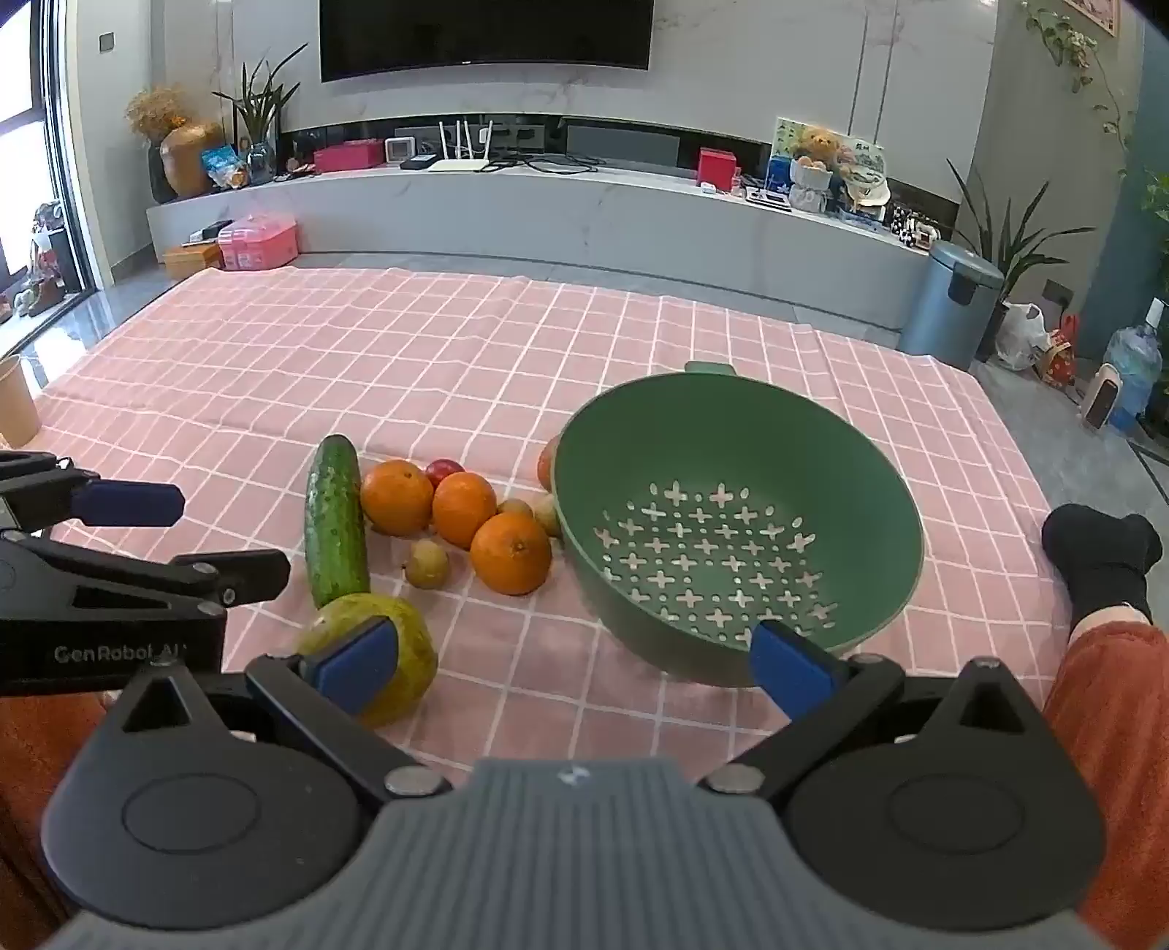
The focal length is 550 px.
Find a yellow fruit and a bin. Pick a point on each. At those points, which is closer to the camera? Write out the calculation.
Yellow fruit: at (428, 568), depth ≈ 29.0 cm
Bin: at (947, 321), depth ≈ 123.5 cm
Depths: 29.0 < 123.5
Closer: yellow fruit
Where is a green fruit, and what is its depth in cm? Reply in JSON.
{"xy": [334, 522], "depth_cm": 28.6}
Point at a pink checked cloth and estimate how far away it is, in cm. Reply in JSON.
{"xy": [217, 394], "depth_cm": 43.1}
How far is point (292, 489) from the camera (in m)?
0.351
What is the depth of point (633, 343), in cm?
52.0
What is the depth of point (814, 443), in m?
0.322
